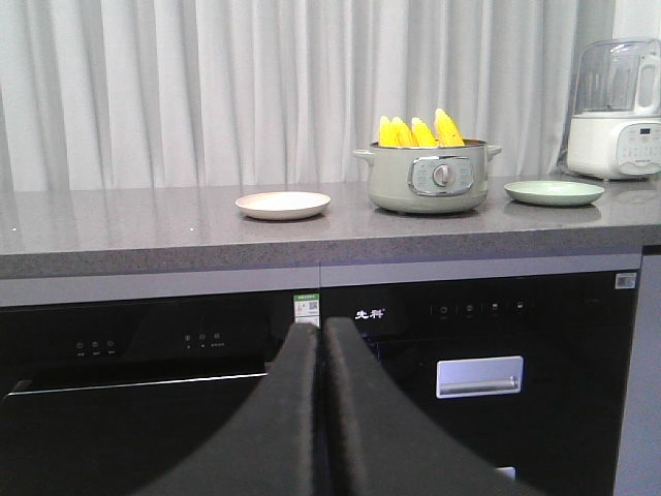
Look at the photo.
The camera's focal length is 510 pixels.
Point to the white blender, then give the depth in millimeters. (629, 109), 1371 mm
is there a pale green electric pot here yes
